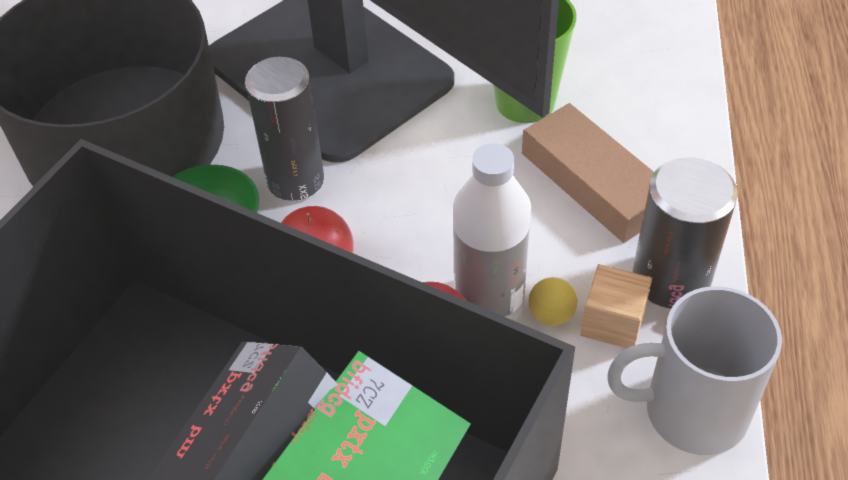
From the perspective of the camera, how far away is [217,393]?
2.202 feet

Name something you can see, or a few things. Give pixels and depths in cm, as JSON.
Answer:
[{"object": "bottle", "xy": [492, 234], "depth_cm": 80.7}, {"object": "mug", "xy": [715, 347], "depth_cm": 84.6}]

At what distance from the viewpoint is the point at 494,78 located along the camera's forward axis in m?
0.880

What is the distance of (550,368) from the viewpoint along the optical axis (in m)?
0.714

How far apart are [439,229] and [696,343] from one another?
250mm

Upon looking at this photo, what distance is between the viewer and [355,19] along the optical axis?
1.043 m

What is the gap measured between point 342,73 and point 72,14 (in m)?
0.263

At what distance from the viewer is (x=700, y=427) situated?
79.7cm

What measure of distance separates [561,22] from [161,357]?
46.7cm

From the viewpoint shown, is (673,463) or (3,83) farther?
(3,83)

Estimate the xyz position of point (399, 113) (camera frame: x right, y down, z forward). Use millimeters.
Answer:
(-23, -121, 1049)

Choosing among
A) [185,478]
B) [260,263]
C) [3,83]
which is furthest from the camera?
[3,83]

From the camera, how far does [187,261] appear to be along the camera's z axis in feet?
2.841

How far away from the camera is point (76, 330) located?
893 millimetres

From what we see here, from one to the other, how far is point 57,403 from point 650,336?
479 mm

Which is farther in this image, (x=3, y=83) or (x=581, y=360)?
(x=3, y=83)

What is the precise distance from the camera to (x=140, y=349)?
89.9 centimetres

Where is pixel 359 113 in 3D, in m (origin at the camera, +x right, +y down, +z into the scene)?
(-0.062, -0.121, 1.050)
